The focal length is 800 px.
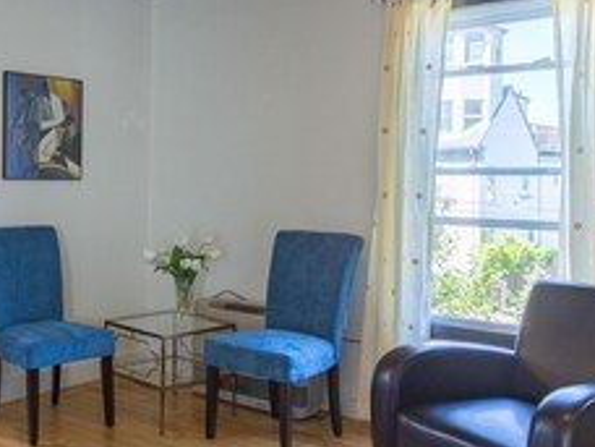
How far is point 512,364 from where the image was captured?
11.2 feet

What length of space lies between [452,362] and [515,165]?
3.67ft

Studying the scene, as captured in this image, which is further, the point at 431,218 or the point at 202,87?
the point at 202,87

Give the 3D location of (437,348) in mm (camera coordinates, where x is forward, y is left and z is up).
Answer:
(3264, -516, -485)

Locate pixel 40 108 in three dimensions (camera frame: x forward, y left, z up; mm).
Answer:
(4380, 1478, 660)

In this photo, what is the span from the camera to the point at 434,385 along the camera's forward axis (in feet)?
10.6

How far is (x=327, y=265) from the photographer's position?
4.09 meters

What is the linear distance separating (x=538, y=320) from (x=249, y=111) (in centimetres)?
205

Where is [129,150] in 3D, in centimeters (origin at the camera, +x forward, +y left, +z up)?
(500, 109, 47)

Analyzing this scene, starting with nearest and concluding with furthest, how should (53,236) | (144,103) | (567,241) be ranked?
(567,241)
(53,236)
(144,103)

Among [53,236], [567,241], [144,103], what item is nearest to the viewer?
[567,241]

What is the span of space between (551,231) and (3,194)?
278 cm

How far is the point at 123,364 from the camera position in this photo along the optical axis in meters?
4.96

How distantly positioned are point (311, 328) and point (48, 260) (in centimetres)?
148

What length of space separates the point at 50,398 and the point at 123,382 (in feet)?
1.91

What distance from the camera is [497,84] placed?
401 cm

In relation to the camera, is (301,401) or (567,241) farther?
(301,401)

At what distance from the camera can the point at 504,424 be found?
2.95 m

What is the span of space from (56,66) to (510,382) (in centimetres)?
293

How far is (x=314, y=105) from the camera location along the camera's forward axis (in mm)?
4449

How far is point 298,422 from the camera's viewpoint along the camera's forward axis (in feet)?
14.0

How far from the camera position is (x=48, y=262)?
4244 mm
